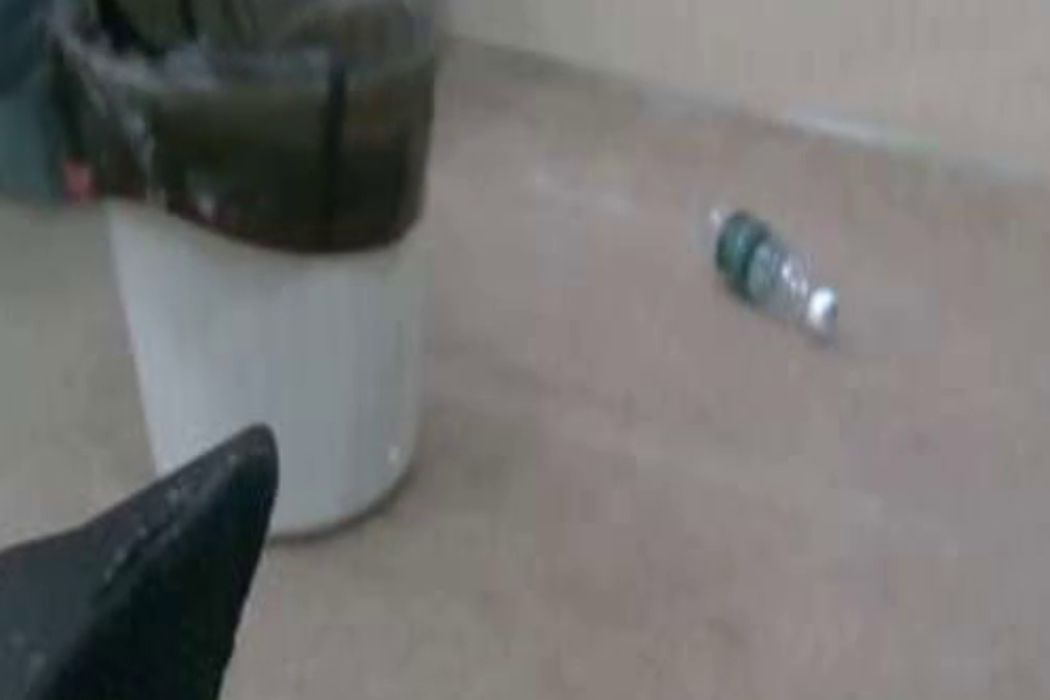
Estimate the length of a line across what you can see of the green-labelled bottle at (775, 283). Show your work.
Actual span ≈ 16.6 cm
Opposite edges: (711, 219), (832, 340)
Span in pixels = √((832 - 711)² + (340 - 219)²) = 171 px
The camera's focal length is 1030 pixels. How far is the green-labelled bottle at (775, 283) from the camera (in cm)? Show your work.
Distance = focal length · actual span / span in pixels = 1030 · 16.6 / 171 = 100.0 cm
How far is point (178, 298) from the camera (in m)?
0.64
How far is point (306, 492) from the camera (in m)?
0.70
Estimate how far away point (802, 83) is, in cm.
158.7
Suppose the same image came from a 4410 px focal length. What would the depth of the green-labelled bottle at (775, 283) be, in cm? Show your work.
Distance = focal length · actual span / span in pixels = 4410 · 16.6 / 171 = 428.1 cm
